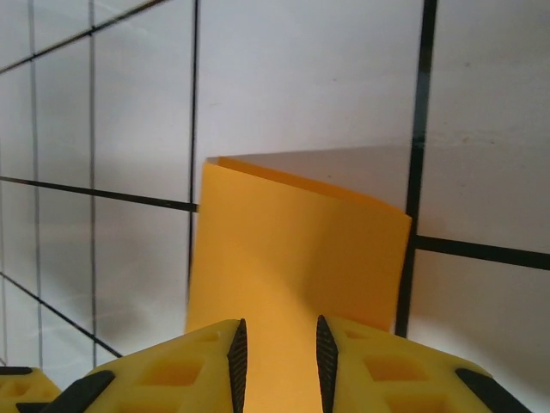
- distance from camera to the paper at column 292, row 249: 12.0 cm.
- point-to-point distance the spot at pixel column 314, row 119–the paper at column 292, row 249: 4.6 cm.
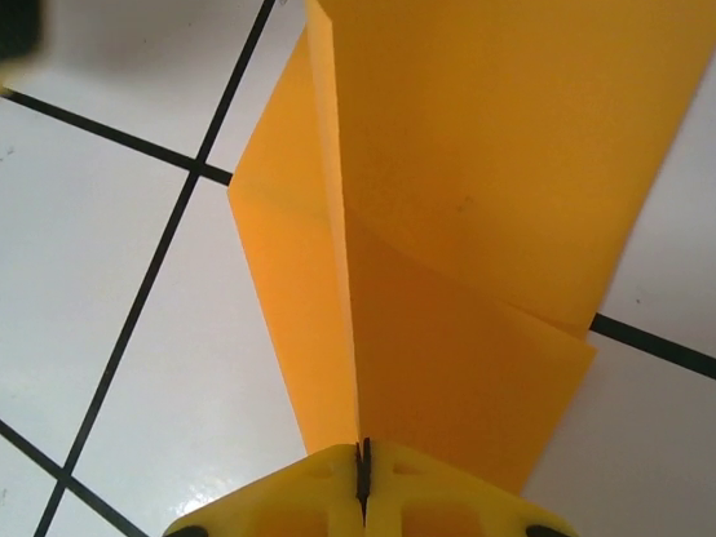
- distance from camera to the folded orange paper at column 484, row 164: 12.0 cm.
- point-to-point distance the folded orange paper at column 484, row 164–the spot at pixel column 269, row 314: 6.6 cm.
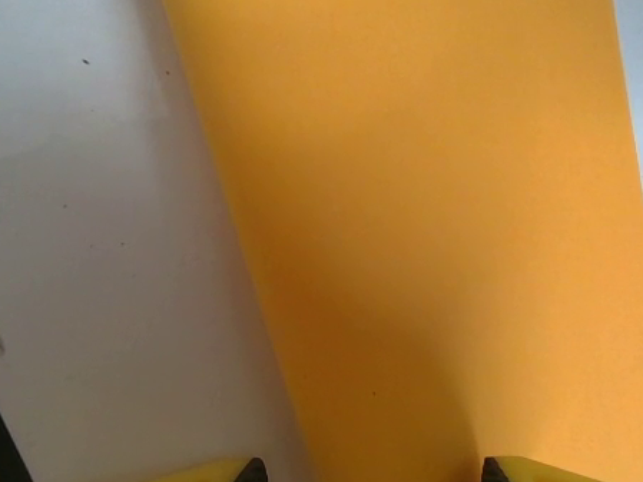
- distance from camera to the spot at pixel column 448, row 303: 9.9 cm.
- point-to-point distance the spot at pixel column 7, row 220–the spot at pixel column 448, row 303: 6.9 cm.
